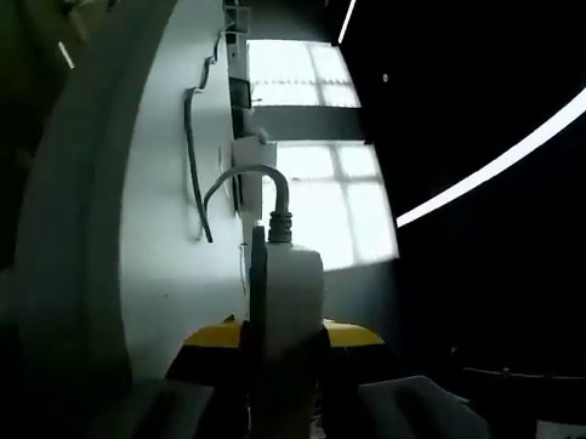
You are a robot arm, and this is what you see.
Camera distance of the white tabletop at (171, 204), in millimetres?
203 mm
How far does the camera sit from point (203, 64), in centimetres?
35.7 cm
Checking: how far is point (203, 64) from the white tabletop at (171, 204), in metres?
0.297 m
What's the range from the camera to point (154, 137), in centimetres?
15.8 cm
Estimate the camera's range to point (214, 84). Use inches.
20.9 in
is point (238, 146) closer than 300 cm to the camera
Yes
